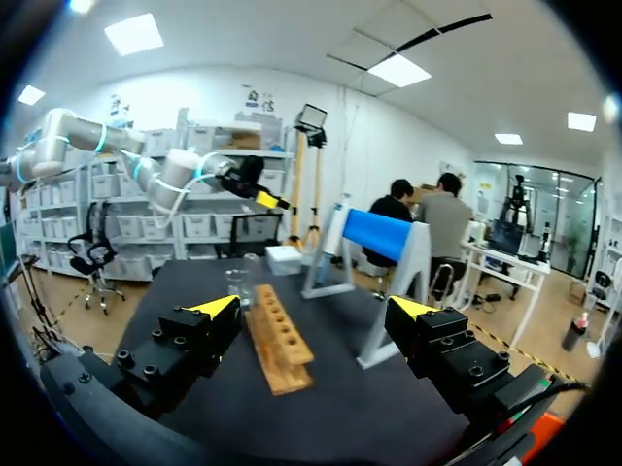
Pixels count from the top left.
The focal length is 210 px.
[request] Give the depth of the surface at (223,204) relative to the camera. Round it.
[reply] 84 inches
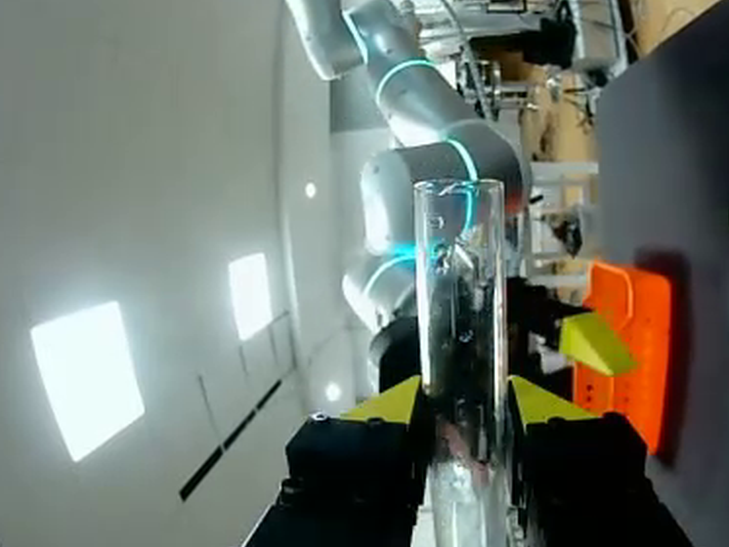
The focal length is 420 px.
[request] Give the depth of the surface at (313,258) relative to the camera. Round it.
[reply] 182 inches
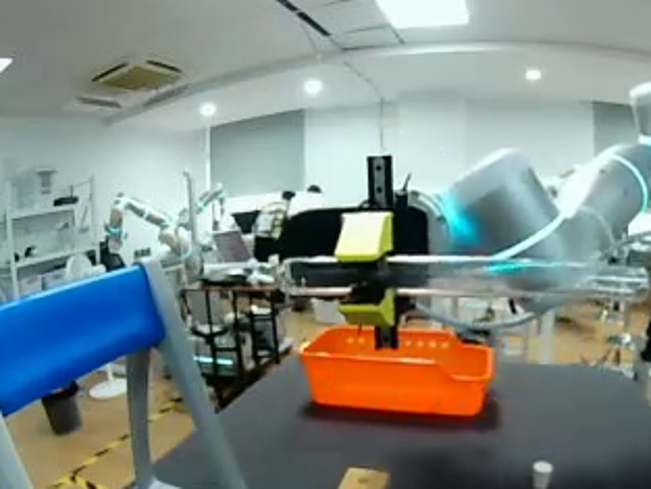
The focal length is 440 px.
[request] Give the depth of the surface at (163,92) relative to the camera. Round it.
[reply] 179 inches
